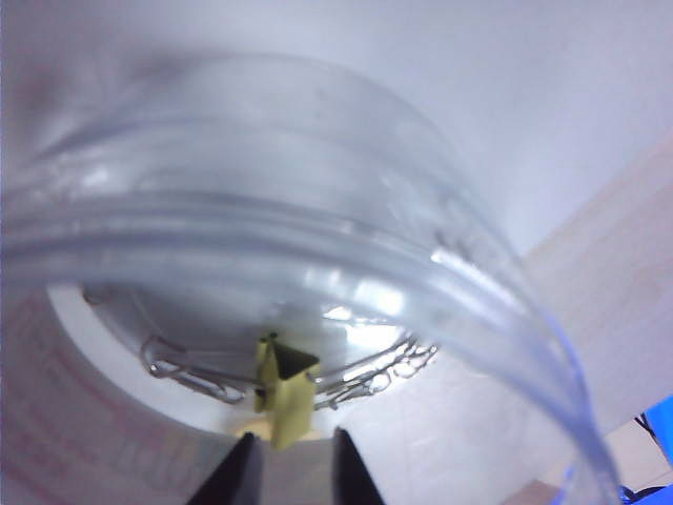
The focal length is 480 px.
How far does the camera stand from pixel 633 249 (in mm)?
178

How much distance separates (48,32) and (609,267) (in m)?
0.187

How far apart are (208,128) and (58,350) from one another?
71mm

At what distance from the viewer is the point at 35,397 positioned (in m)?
0.118

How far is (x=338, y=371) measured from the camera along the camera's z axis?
0.135m

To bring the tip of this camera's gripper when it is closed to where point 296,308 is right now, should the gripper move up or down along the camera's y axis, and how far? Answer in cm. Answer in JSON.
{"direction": "up", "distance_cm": 2.4}

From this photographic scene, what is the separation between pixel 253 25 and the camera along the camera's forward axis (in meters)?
0.085

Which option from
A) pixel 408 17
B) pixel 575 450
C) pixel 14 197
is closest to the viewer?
pixel 408 17

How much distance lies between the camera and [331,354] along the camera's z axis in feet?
0.432

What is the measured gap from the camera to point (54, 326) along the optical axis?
120 millimetres

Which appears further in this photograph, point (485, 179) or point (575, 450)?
point (575, 450)

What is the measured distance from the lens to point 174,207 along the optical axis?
0.364 ft

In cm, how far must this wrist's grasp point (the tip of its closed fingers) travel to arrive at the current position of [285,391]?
2.7

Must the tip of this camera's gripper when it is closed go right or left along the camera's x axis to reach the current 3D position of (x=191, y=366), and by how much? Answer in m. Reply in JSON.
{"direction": "left", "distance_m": 0.032}

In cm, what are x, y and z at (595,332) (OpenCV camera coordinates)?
(10.5, 3.3, 20.1)

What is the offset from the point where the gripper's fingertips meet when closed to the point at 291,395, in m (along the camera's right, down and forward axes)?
(-0.005, -0.001, 0.029)

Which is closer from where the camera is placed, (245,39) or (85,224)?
(245,39)

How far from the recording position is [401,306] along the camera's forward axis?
126 millimetres

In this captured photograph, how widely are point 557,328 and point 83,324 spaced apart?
0.171m

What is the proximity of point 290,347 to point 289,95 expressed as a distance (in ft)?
0.216

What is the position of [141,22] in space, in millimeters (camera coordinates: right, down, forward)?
(-36, -41, 85)

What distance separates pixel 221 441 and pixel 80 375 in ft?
0.136

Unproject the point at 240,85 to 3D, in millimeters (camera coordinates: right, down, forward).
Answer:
(-20, -32, 91)

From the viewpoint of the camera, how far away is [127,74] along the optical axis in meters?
0.090

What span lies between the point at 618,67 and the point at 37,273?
13.2cm

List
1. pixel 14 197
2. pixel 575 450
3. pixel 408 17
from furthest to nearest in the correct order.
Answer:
pixel 575 450 > pixel 14 197 > pixel 408 17
